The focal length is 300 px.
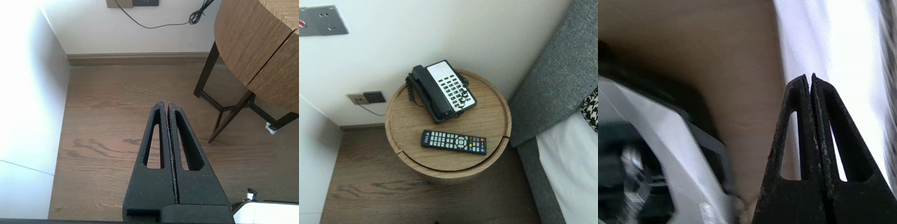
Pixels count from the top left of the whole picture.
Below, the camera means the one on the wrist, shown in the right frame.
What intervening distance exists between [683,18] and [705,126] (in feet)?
0.90

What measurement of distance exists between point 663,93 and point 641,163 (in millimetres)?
190

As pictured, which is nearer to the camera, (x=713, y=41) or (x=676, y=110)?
(x=676, y=110)

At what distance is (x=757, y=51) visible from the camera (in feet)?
2.61

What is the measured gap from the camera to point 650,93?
0.61m

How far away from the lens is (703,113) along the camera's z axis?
745 millimetres

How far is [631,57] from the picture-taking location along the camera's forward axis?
80.1 centimetres

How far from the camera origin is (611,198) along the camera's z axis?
2.576ft

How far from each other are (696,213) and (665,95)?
33.0 cm

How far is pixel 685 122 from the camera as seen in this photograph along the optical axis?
64.6 centimetres

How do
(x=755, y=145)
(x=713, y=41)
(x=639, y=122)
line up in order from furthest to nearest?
1. (x=755, y=145)
2. (x=713, y=41)
3. (x=639, y=122)

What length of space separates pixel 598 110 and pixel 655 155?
16.7 centimetres

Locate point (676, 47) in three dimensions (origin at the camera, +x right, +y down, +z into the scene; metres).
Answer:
(-0.183, -0.166, 0.788)

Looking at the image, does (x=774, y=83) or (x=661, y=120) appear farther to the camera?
(x=774, y=83)

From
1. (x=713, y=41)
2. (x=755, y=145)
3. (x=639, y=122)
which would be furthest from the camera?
(x=755, y=145)

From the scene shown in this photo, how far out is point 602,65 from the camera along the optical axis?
0.61 m

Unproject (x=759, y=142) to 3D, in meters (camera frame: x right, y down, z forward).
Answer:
(0.041, 0.097, 0.976)

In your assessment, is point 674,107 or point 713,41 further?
point 713,41

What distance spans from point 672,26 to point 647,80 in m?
0.19

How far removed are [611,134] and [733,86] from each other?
33.8 centimetres

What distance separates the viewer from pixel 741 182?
1.08 m

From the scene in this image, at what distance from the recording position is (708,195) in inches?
29.47

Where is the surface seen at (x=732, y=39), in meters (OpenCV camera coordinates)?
(-0.040, -0.189, 0.776)
